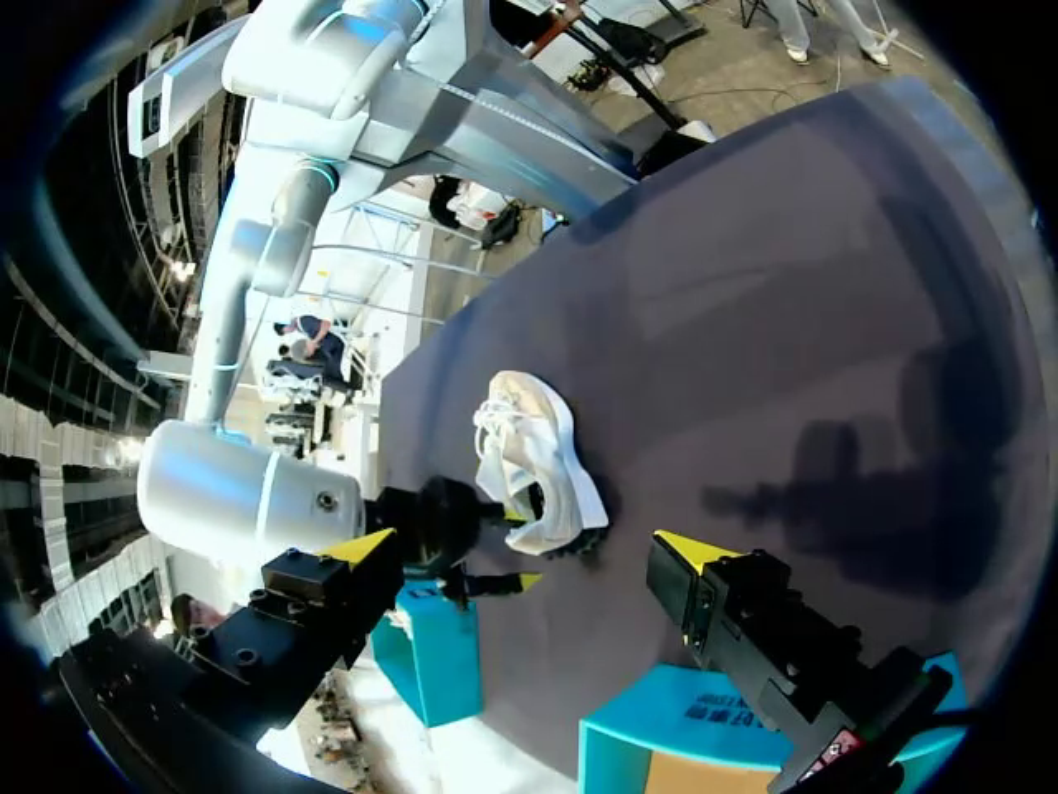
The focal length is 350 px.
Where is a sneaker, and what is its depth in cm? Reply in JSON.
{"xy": [523, 439], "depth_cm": 41.9}
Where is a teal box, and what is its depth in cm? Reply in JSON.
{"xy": [432, 669], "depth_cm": 51.4}
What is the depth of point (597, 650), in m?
0.38
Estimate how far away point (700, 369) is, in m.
0.34
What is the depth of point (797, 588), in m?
0.22
